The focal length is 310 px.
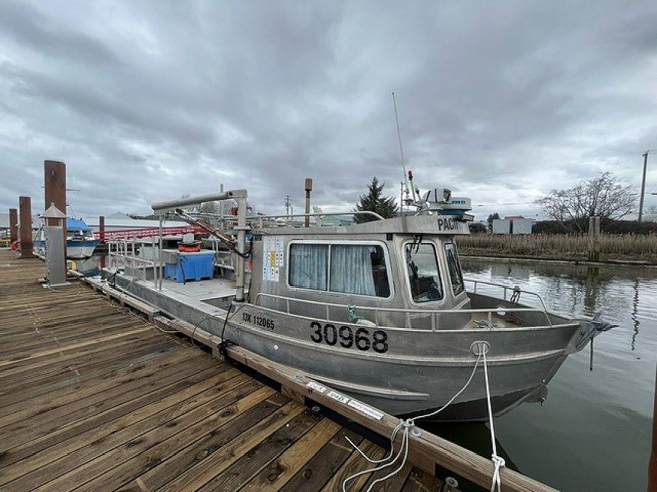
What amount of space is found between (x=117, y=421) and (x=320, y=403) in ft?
6.59

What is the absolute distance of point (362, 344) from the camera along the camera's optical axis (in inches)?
154

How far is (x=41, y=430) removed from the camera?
2.94 metres

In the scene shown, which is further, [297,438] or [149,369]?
[149,369]

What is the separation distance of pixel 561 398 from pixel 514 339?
3.28 m

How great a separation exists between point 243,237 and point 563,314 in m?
4.81

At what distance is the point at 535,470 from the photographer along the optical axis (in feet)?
13.1

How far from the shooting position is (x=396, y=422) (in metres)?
2.71

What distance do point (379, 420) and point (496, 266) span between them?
76.3 feet

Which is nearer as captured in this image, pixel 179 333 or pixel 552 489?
pixel 552 489

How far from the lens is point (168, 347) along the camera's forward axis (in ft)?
16.4

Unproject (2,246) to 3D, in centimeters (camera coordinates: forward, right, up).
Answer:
(2909, -3050, -9)

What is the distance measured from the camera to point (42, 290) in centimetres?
926

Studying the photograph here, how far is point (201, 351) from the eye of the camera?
4855 millimetres

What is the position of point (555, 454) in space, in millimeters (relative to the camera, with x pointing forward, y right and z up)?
(4242, 3102, -2844)

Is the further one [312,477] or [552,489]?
[312,477]

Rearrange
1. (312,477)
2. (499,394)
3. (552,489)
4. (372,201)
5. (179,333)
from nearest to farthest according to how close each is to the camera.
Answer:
(552,489) < (312,477) < (499,394) < (179,333) < (372,201)

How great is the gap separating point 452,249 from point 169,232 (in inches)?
433

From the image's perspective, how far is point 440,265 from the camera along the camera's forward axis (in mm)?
4465

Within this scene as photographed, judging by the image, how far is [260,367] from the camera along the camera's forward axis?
388 cm

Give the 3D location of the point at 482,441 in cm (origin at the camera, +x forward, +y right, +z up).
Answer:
(451, 223, -284)

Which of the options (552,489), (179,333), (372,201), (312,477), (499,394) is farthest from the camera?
(372,201)

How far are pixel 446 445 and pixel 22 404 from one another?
4.36 m
